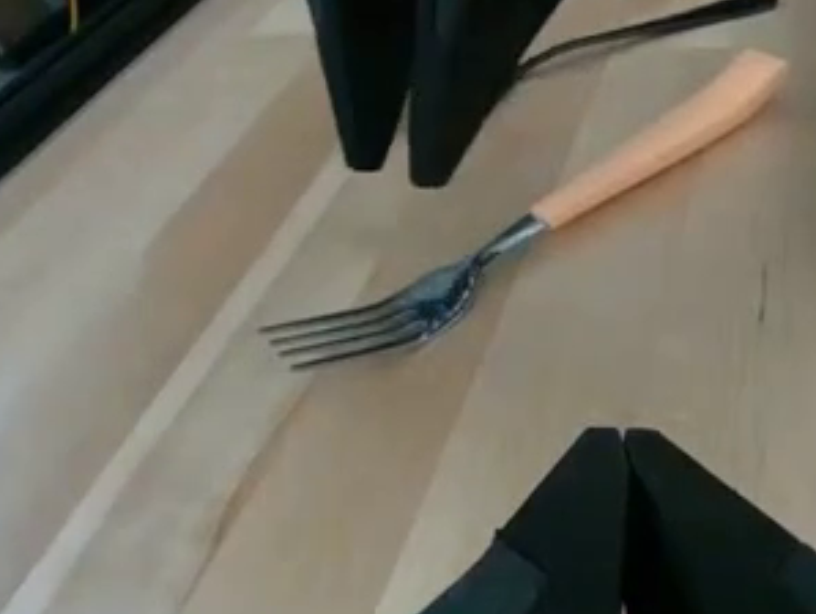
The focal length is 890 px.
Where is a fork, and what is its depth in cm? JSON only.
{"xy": [360, 333], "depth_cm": 26.8}
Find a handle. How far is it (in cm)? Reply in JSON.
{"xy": [713, 113], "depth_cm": 30.5}
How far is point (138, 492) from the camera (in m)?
0.236
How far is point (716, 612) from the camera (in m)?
0.064
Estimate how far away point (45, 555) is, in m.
0.225
